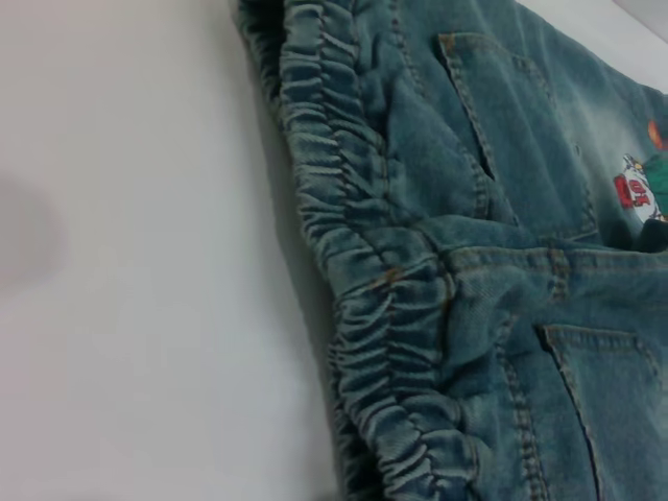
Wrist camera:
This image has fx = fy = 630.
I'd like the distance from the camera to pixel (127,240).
18.5 centimeters
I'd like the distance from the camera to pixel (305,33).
23.2 centimeters
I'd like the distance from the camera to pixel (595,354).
32.1 centimeters
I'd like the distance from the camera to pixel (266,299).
21.0 centimeters
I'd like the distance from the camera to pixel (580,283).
27.9 centimeters
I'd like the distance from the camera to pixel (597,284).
29.8 centimeters
